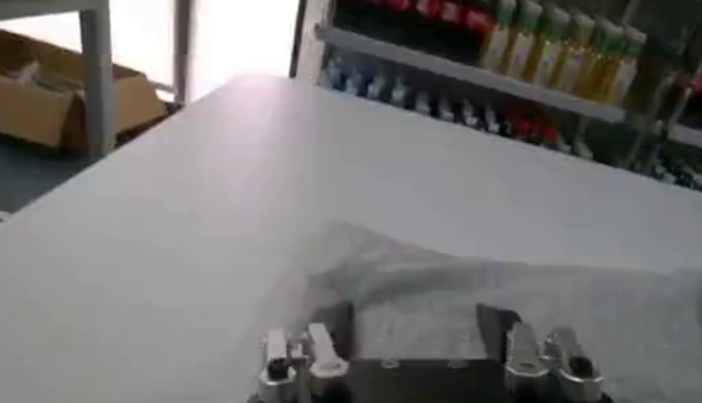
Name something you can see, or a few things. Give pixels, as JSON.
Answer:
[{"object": "cloth", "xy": [540, 313]}]

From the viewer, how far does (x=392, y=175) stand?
0.40 metres

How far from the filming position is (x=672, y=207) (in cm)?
47.9

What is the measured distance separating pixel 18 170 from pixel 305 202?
5.537 feet

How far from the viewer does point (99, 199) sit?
0.946ft

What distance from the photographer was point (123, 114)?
184.6cm

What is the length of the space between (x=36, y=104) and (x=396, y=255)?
184.9 cm

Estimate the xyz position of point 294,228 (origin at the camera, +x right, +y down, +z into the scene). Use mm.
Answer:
(-36, 18, 303)

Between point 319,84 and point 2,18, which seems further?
point 319,84

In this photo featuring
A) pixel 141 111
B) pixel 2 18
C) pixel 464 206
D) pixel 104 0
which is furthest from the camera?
pixel 141 111

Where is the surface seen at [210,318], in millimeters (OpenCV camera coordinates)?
(-66, 56, 224)

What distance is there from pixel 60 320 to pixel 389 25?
1.21 meters

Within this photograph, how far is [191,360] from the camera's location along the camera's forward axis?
7.94 inches

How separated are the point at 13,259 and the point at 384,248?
196 mm

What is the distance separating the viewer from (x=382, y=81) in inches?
54.86

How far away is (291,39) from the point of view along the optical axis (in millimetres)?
1948

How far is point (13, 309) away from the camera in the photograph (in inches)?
8.18

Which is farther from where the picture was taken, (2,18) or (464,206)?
(2,18)
